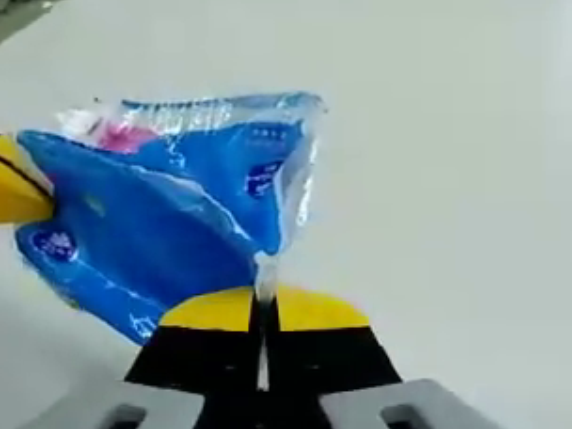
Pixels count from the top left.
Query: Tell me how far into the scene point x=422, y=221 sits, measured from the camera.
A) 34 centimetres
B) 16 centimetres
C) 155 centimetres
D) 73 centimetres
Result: A
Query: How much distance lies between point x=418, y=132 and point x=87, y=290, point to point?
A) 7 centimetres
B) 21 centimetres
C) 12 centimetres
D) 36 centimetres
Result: D
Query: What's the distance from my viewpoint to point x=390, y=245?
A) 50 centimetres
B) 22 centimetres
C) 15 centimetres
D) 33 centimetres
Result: D
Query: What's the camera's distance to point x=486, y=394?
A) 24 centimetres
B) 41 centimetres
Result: A
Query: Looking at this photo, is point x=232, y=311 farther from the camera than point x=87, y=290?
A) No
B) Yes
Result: A
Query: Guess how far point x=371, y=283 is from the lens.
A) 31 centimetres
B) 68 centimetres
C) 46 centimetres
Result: A
